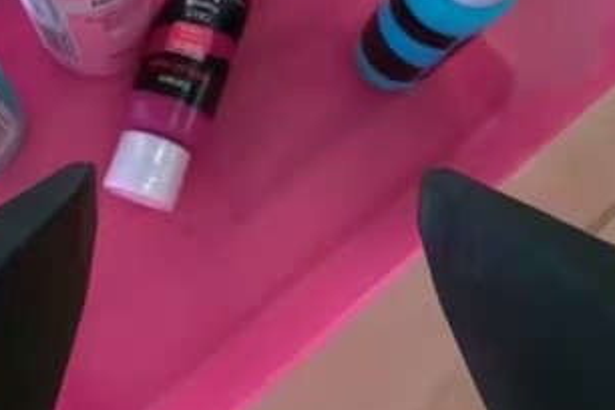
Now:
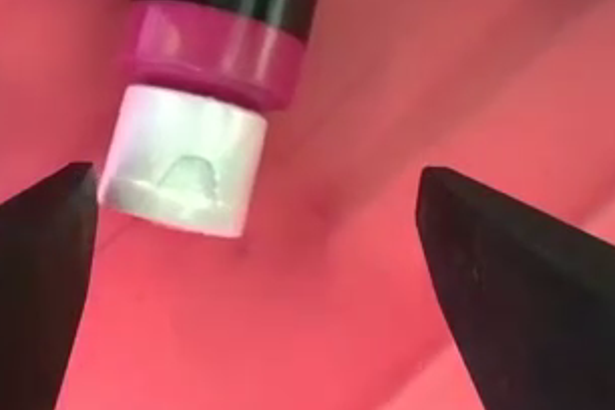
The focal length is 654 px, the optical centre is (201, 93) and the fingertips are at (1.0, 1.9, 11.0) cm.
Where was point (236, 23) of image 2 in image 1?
[177, 104]
